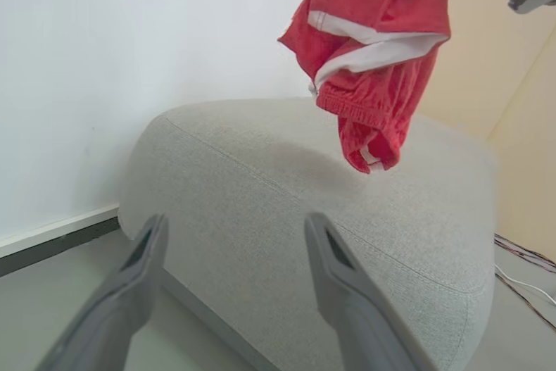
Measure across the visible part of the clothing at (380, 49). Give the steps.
Physical span ~ 14.9 cm
Endpoints: (295, 14), (432, 70)
Span in pixels = sqrt((432 - 295)**2 + (70 - 14)**2) = 148 px
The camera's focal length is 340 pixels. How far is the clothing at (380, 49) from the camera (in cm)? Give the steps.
Distance = focal length * physical span / span in pixels = 340 * 14.9 / 148 = 34.2 cm
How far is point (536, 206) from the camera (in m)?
1.24
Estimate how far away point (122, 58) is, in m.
0.56
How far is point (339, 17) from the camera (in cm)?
32.2
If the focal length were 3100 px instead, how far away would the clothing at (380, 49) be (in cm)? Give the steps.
Distance = focal length * physical span / span in pixels = 3100 * 14.9 / 148 = 312.1 cm
